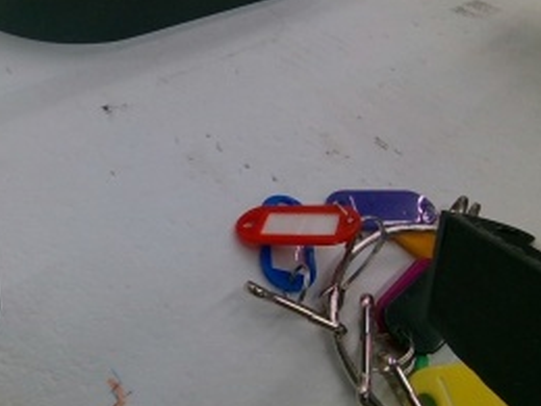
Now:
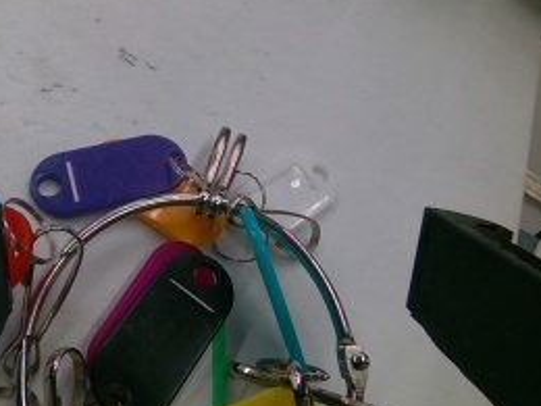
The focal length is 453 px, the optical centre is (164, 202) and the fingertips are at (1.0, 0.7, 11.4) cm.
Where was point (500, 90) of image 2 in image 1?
out of view
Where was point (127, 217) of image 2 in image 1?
[390, 237]
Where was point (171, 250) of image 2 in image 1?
[425, 263]
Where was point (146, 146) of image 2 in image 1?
[405, 196]
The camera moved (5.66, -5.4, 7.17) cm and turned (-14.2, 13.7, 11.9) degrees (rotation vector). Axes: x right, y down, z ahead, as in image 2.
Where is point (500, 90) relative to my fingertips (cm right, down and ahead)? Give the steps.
Same point in image 1: out of view, so can't triangulate
Depth ≈ 21.6 cm
Right of the camera ≈ 16.2 cm
Down from the camera ≈ -5.4 cm
Offset = (right, down, depth) - fingertips = (16.2, -5.4, 21.6) - (1.0, 0.7, 11.4) = (15.2, -6.1, 10.2) cm
If I closed now, would that point be between the fingertips? no
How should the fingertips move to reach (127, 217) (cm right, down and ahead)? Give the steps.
Same point in image 1: (390, 237)
Lens distortion: small
With the camera's turn undone = (390, 237) rotated by (14.2, -13.7, -11.9) degrees = (262, 92)
Disparity in x = 262 - 127 = 135 px
Pixels from centre = 262 - 164 = 98 px
Depth = (focal length × move right - pixels from centre × move ahead) / disparity = (453 × 5.66 - 98 × 7.17) / 135 = (2563.98 - 702.66) / 135 = 1861.32 / 135 = 13.8 cm
Right of the camera = (x - centre x) × depth / focal length = (127 - 164) × 13.8 / 453 = -1.1 cm
Down from the camera = (y - centre y) × depth / focal length = (217 - 202) × 13.8 / 453 = 0.5 cm
Offset = (right, down, depth) - fingertips = (-1.1, 0.5, 13.8) - (1.0, 0.7, 11.4) = (-2.1, -0.2, 2.4) cm
If I closed now, would that point be between the fingertips? no
